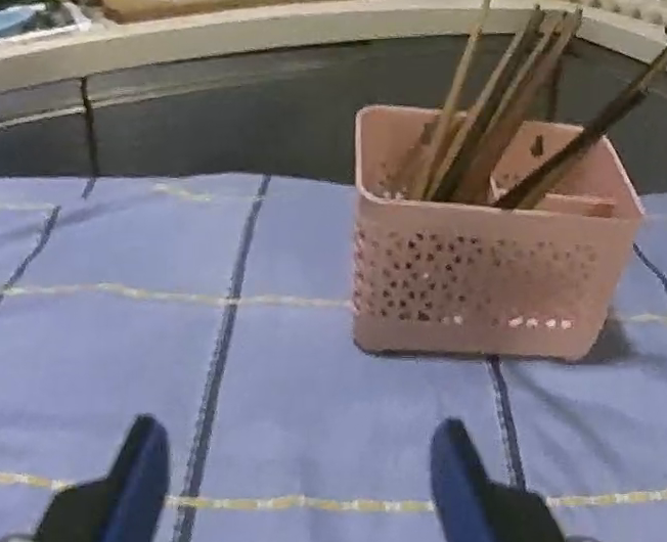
Please verify whether the lens is less than 20 centimeters from the spot at (519, 146).
Answer:
No
Roughly how far is the spot at (529, 200) from the spot at (519, 146) in the actual scene? Round it.
Answer:
9 centimeters
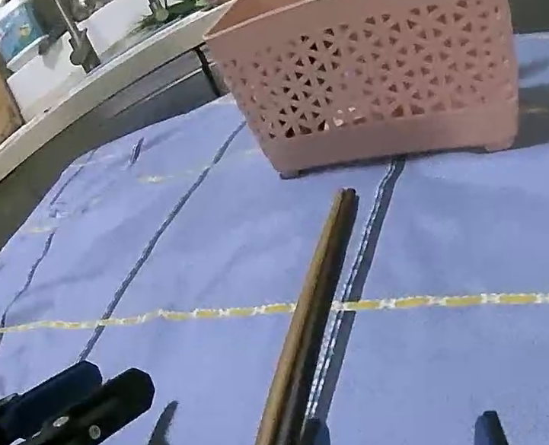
Please verify whether the lens is less than 40 centimeters from the spot at (391, 285).
Answer:
Yes
Roughly how far is the spot at (157, 198) from the spot at (438, 332) in the actual scene? Round it.
Answer:
28 centimeters
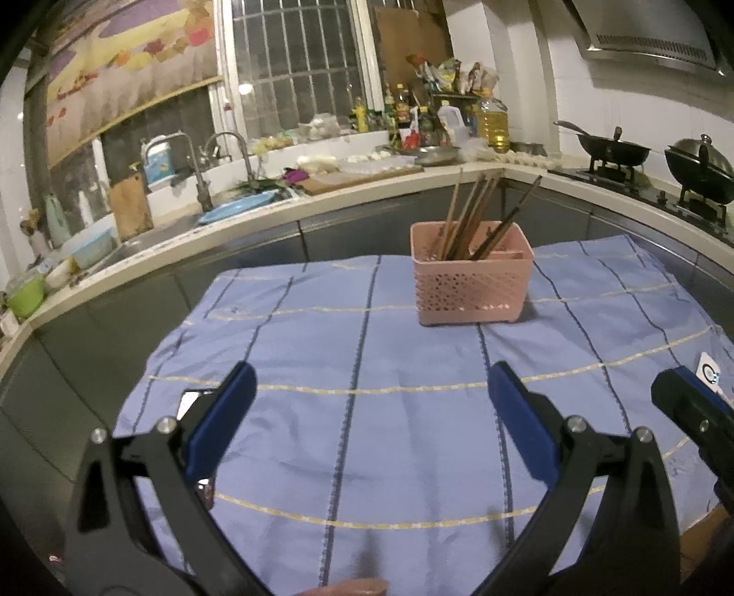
Please verify whether the lens is less than 90 centimeters from the spot at (558, 249).
Answer:
Yes
Roughly how far is the spot at (355, 196) from the spot at (460, 85) in the actual scene? Round it.
Answer:
91 centimeters
